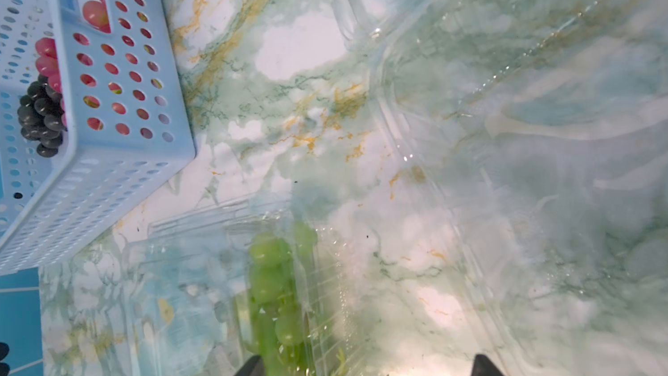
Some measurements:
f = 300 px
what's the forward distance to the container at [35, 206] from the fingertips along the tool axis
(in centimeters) 13.6
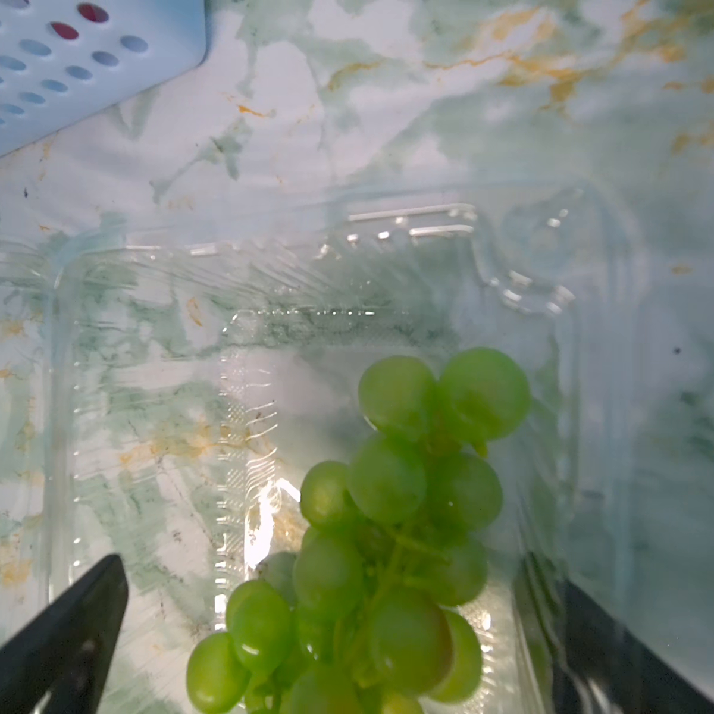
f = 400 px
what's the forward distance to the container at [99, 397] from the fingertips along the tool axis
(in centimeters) 8.8
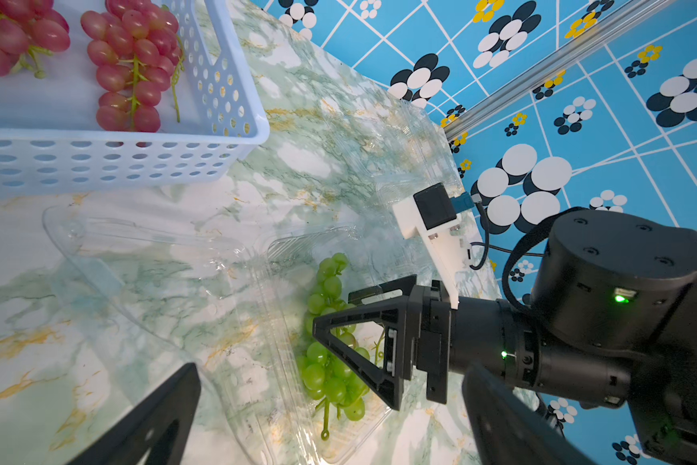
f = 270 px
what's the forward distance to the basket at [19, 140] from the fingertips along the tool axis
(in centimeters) 7.0
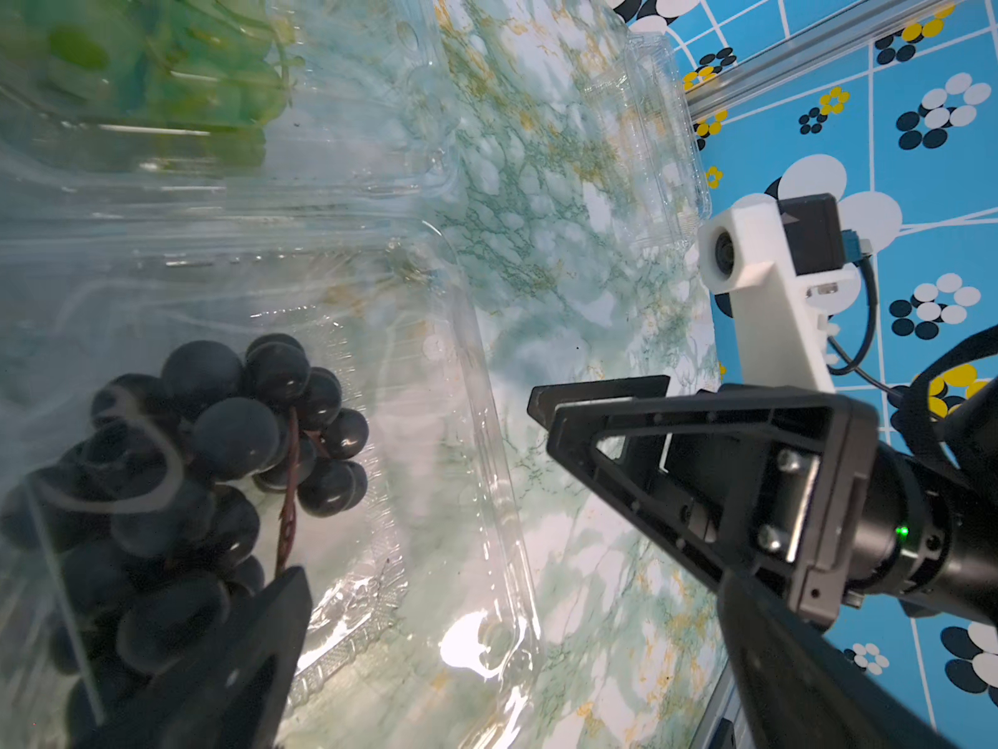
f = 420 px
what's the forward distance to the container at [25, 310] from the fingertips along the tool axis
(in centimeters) 4.8
